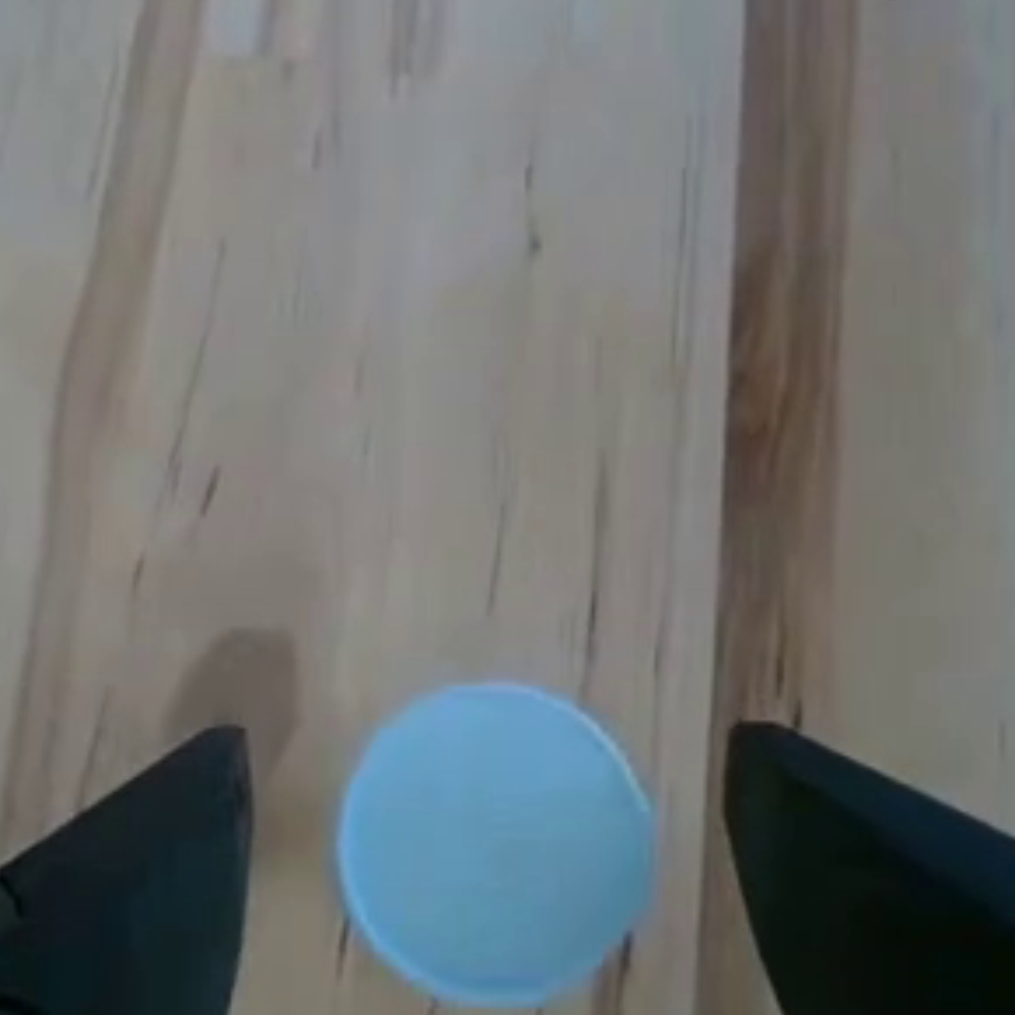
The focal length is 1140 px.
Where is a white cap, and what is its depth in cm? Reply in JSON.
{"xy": [498, 813], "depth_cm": 9.3}
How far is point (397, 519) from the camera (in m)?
0.16
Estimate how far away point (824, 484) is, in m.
0.16
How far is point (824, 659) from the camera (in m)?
0.16
